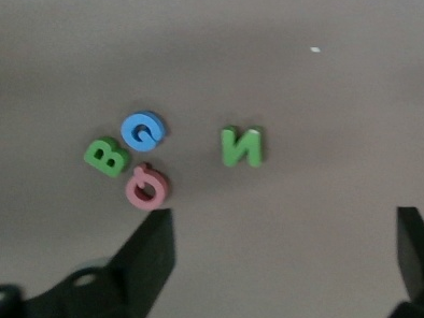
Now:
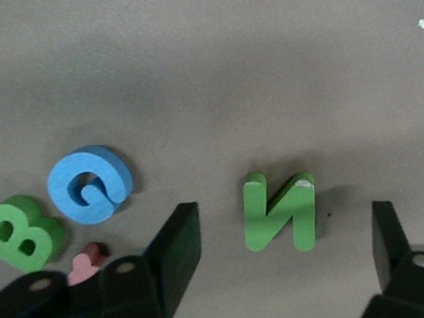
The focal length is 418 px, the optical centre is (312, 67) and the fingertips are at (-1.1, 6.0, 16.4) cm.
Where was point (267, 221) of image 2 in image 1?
[234, 151]
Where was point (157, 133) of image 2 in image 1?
[177, 104]
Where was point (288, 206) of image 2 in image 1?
[246, 144]
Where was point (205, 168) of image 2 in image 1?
[202, 123]
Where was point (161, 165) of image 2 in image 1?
[180, 122]
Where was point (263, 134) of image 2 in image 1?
[232, 105]
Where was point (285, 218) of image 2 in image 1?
[244, 150]
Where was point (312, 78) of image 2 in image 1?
[257, 76]
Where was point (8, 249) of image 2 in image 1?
[101, 163]
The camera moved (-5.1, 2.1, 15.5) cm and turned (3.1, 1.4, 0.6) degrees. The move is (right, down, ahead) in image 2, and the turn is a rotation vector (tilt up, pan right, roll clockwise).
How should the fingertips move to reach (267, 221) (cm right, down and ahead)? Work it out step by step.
Same point in image 1: (234, 151)
Lens distortion: small
Corrected for the turn = (234, 151) rotated by (-3.1, -1.4, -0.6) degrees = (223, 176)
Parallax in y = 176 - 221 = -45 px
Pixels from centre = 176 - 67 = 109 px
Depth = (focal length · move down - pixels from centre · move ahead) / parallax = (418 · 2.1 - 109 · 15.5) / (-45) = (877.8 - 1689.5) / (-45) = -811.7 / (-45) = 18.0 cm
Right of the camera = (x - centre x) · depth / focal length = (267 - 312) · 18.0 / 418 = -1.9 cm
Down from the camera = (y - centre y) · depth / focal length = (221 - 67) · 18.0 / 418 = 6.6 cm
Offset = (right, down, depth) - fingertips = (-1.9, 6.6, 18.0) - (-1.1, 6.0, 16.4) = (-0.8, 0.6, 1.6) cm
Between the fingers? no
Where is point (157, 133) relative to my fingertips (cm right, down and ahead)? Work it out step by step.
Same point in image 1: (177, 104)
Lens distortion: small
Corrected for the turn = (177, 104) rotated by (-3.1, -1.4, -0.6) degrees = (165, 129)
Parallax in x = 165 - 157 = 8 px, too small to triangulate
Depth ≈ 17.6 cm
Right of the camera = (x - centre x) · depth / focal length = (157 - 312) · 17.6 / 418 = -6.5 cm
Down from the camera = (y - centre y) · depth / focal length = (133 - 67) · 17.6 / 418 = 2.8 cm
Offset = (right, down, depth) - fingertips = (-6.5, 2.8, 17.6) - (-1.1, 6.0, 16.4) = (-5.4, -3.2, 1.2) cm
Between the fingers? no
